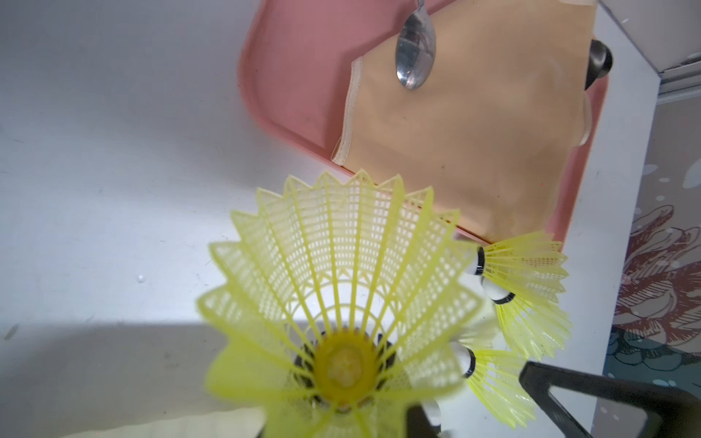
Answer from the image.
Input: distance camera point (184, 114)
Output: roughly 0.143 metres
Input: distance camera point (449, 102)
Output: roughly 0.210 metres
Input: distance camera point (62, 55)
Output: roughly 0.120 metres
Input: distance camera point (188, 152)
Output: roughly 0.145 metres
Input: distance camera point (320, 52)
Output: roughly 0.168 metres
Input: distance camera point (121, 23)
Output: roughly 0.128 metres
